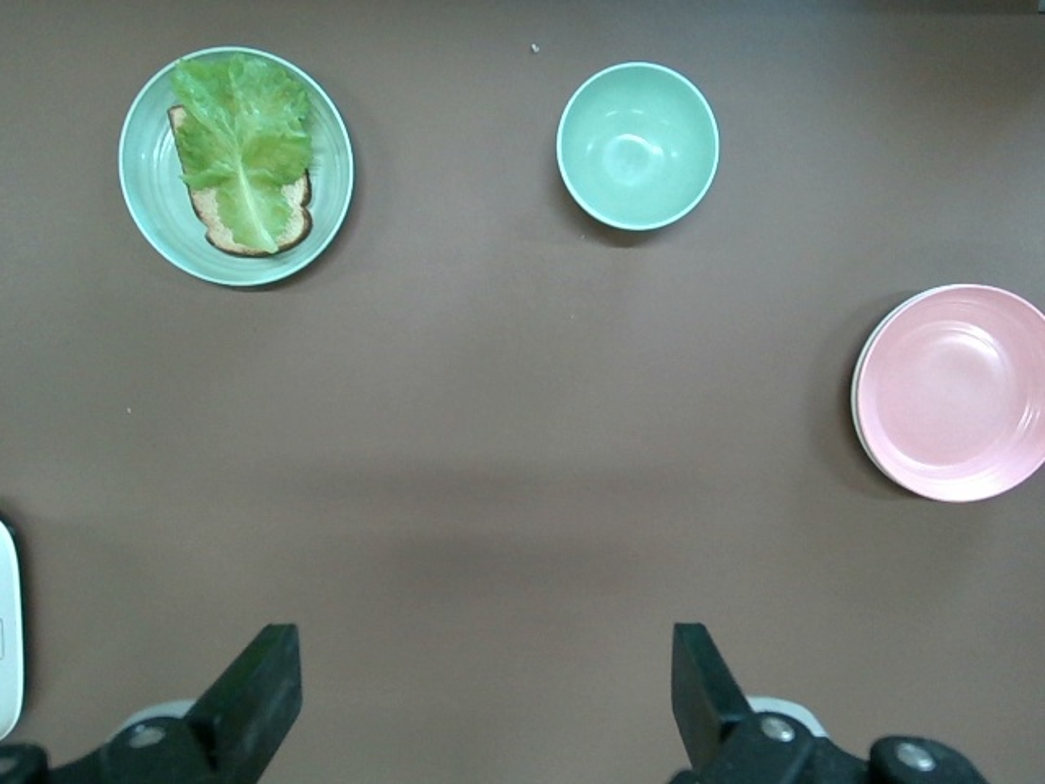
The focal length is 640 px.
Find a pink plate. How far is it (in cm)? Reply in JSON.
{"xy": [949, 383], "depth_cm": 58.7}
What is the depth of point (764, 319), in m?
0.59
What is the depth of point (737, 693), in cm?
11.7
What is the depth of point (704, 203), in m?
0.57
